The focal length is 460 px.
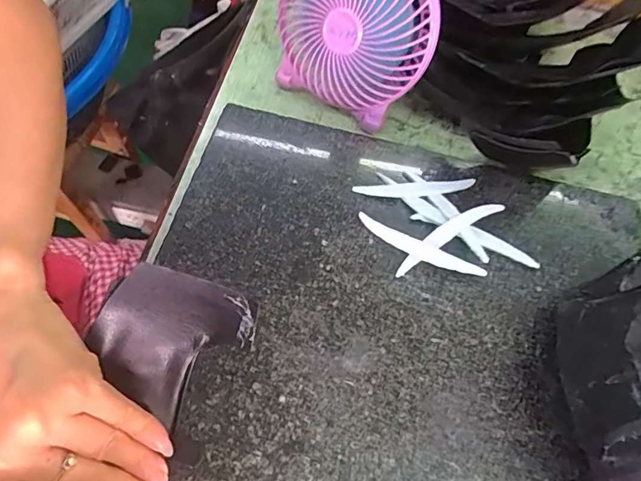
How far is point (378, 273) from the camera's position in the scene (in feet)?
1.054

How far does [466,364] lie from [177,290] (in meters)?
0.186

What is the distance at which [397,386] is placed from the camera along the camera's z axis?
28.7cm

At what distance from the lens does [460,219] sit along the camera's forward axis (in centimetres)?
33.5

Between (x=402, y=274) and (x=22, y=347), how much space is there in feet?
0.744

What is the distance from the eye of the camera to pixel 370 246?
330 millimetres

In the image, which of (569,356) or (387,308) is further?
(387,308)

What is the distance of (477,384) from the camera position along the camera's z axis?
293mm

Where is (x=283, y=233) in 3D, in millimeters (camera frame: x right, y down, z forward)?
(-27, -5, 329)

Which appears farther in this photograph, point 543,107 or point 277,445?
point 543,107

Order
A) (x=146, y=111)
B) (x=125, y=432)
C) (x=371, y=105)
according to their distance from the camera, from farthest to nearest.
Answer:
(x=146, y=111) → (x=371, y=105) → (x=125, y=432)

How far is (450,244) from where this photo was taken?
0.328m

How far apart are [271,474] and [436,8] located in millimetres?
333

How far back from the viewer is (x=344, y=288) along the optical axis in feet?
1.029

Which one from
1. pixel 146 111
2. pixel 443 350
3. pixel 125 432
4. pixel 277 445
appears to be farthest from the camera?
pixel 146 111

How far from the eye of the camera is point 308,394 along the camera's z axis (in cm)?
28.0

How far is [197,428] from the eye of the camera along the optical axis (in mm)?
265

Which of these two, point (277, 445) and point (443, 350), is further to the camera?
point (443, 350)

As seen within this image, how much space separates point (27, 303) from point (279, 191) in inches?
7.24

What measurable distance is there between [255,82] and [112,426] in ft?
1.045

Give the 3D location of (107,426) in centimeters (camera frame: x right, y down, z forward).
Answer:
(-10.3, 9.0, 21.9)

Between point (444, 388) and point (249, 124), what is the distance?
246 mm

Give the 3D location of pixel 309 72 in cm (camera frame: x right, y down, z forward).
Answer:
(-1.0, -14.6, 40.2)
